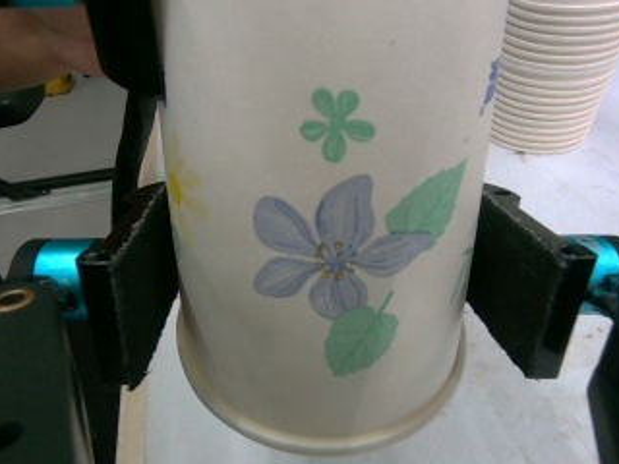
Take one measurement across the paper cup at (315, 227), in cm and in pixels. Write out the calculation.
Actual size ≈ 6.0 cm
Edges: (175, 227), (474, 227)
Apparent size = 474 - 175 = 299 px
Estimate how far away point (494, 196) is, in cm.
9.6
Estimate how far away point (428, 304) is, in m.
0.083
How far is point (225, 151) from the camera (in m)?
0.069
